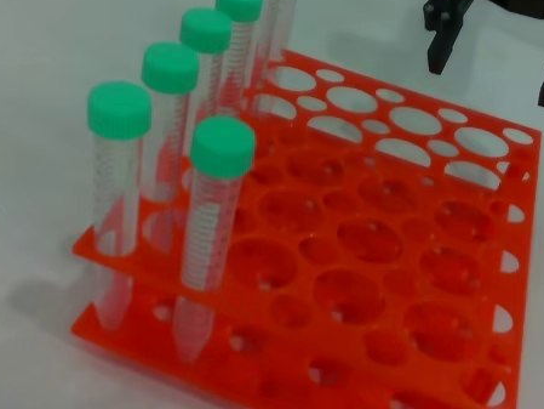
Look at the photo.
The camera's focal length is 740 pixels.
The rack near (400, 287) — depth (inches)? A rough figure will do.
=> It's about 12 in away.
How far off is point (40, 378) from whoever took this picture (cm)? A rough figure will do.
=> 30 cm.
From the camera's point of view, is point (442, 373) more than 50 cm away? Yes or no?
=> no
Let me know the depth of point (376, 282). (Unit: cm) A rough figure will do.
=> About 30 cm.
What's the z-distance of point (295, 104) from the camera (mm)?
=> It's about 384 mm away.
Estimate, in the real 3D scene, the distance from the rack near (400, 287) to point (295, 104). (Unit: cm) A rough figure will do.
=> Best guess: 13 cm.
